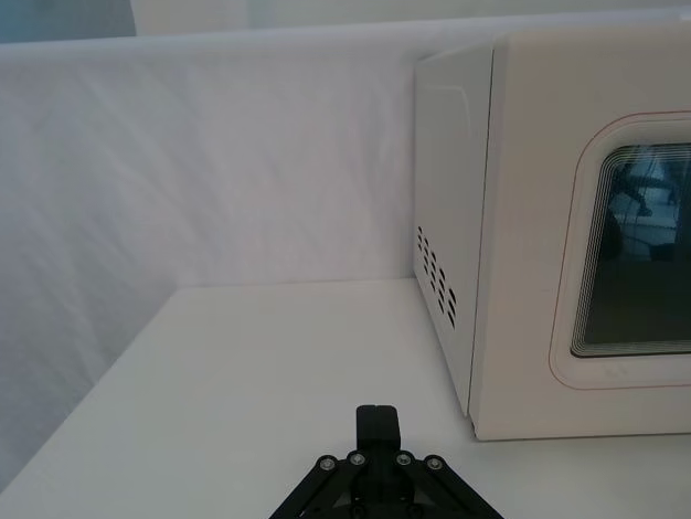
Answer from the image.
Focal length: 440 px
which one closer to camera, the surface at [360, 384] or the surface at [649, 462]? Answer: the surface at [649, 462]
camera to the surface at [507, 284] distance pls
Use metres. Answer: 0.233 metres
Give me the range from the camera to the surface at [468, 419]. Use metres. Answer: 0.309 metres
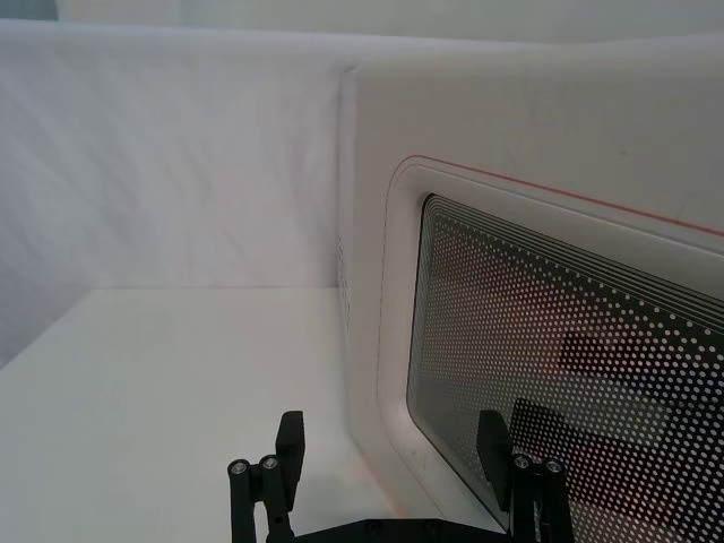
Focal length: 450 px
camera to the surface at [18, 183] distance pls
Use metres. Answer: 0.490 metres
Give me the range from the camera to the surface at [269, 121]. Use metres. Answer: 0.496 metres
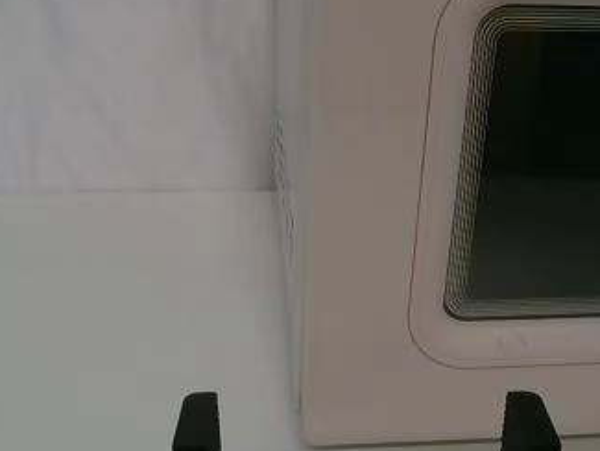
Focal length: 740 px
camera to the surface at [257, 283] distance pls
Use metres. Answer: 0.453 metres
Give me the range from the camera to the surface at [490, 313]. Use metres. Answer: 0.290 metres
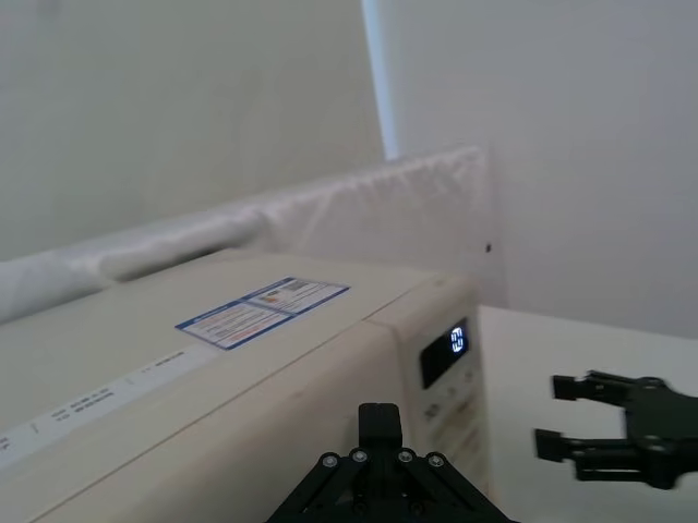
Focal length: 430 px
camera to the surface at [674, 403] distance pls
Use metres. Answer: 0.278 metres
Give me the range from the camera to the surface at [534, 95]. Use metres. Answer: 0.736 metres
